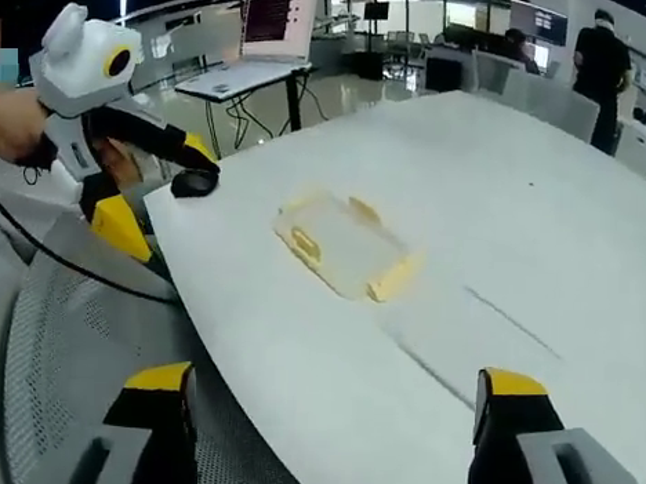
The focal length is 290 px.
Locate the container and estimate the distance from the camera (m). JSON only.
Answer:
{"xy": [347, 244], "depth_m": 0.368}

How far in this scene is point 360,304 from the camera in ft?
0.986

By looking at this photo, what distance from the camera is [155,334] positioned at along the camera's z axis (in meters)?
0.260

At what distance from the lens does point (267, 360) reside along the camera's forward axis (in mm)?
258

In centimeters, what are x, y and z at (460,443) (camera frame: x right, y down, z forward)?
(11.3, 17.2, 18.1)

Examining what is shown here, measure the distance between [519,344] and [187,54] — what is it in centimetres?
632.1

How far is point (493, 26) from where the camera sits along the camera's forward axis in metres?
3.701

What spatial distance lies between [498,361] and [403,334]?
0.342ft

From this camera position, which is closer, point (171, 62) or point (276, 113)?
point (276, 113)

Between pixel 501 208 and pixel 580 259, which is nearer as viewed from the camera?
pixel 580 259

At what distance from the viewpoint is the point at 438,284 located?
1.020ft

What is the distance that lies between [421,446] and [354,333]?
0.424 feet

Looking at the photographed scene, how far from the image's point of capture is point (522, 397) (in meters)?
0.065

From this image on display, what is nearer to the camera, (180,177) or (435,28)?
(180,177)

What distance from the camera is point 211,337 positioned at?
27.9cm

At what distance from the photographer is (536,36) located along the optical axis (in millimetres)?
1715

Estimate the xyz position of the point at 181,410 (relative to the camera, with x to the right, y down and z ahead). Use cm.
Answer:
(-4.5, 5.3, 7.3)

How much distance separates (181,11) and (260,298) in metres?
6.450
